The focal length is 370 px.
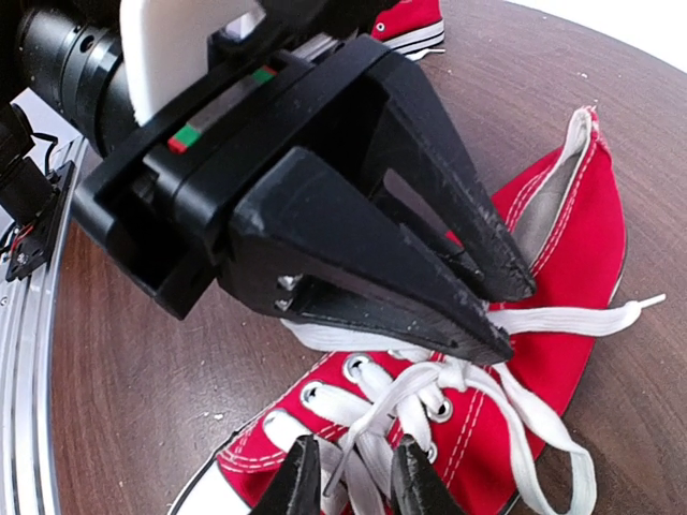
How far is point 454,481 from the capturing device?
9.5 cm

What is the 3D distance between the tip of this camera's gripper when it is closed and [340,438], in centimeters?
0.6

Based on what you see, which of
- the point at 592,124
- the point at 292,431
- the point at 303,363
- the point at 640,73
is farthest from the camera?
the point at 640,73

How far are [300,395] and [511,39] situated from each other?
448 mm

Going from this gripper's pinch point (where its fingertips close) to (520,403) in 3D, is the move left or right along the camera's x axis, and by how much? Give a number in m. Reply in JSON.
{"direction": "right", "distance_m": 0.052}

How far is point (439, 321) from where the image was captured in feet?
0.267

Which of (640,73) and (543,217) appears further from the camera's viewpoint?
(640,73)

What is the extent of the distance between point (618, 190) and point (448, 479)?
0.204 m

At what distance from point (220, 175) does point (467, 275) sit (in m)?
0.080

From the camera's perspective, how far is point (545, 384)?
0.346ft

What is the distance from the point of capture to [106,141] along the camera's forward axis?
8.7 cm

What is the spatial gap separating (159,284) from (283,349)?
4.27 inches

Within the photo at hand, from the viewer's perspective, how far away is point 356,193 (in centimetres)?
6.9

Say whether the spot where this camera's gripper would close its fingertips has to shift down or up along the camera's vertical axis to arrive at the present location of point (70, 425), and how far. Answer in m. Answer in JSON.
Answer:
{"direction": "down", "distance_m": 0.049}

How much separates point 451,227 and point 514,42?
0.393m

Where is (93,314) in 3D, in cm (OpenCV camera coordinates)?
(-17.9, 4.2, 21.1)

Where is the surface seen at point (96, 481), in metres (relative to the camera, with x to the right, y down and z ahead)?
(-0.136, 0.121, 0.136)

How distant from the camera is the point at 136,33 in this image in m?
0.046

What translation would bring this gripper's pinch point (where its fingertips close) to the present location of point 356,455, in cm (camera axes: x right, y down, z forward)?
(0.1, 0.4, 0.4)

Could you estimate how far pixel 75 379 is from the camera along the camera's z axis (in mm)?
180

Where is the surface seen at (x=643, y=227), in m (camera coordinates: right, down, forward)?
(0.175, -0.016, 0.168)

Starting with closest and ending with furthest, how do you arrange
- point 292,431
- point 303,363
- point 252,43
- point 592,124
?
point 252,43 → point 292,431 → point 592,124 → point 303,363

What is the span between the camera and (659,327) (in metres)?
0.132

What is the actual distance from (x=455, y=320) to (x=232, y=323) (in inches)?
5.43

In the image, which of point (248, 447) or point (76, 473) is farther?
point (76, 473)

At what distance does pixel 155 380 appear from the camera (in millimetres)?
171

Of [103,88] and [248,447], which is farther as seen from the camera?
[248,447]
